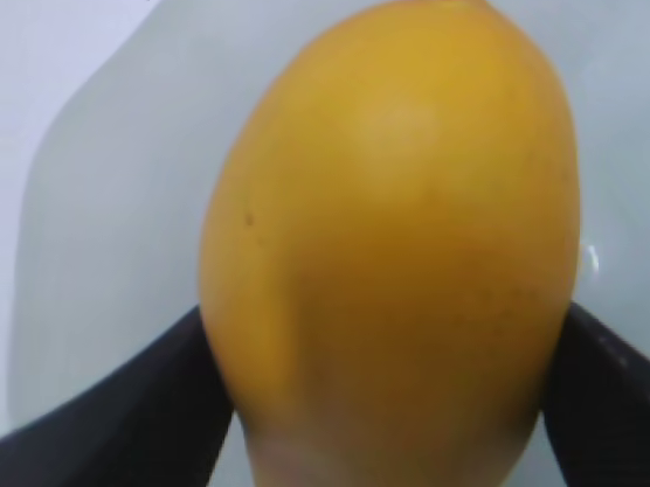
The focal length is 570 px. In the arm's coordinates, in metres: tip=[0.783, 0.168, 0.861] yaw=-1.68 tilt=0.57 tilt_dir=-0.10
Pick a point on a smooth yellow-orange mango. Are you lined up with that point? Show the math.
Smooth yellow-orange mango: at (391, 242)
Going straight down, the gripper lands at: (387, 356)
Gap right in the picture: about -0.001 m
Gap up in the picture: about 0.018 m
Picture right, in the arm's axes = (cos(yaw), sin(yaw)) = (cos(-1.68), sin(-1.68)) = (-0.109, -0.994)
Picture up, in the arm's axes = (-sin(yaw), cos(yaw)) = (0.994, -0.109)
Move = gap right * picture right + gap up * picture up = -0.001 * (-0.109, -0.994) + 0.018 * (0.994, -0.109) = (0.018, -0.001) m
Target = tip + move = (0.783, 0.168) + (0.018, -0.001) = (0.801, 0.167) m
Length of the move = sqrt(0.018^2 + (-0.001)^2) = 0.018 m
Lined up (within 0.02 m)? 0.018 < 0.02, so yes
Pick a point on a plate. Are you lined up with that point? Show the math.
Plate: at (105, 195)
Going straight down, the gripper lands at: (387, 356)
Gap right in the picture: about -0.083 m
Gap up in the picture: about 0.041 m
Picture right, in the arm's axes = (cos(yaw), sin(yaw)) = (cos(-1.68), sin(-1.68)) = (-0.109, -0.994)
Picture up, in the arm's axes = (-sin(yaw), cos(yaw)) = (0.994, -0.109)
Move = gap right * picture right + gap up * picture up = -0.083 * (-0.109, -0.994) + 0.041 * (0.994, -0.109) = (0.050, 0.078) m
Target = tip + move = (0.783, 0.168) + (0.050, 0.078) = (0.833, 0.246) m
Length of the move = sqrt(0.050^2 + 0.078^2) = 0.093 m
Lined up (within 0.02 m)? 0.093 >= 0.02, so no
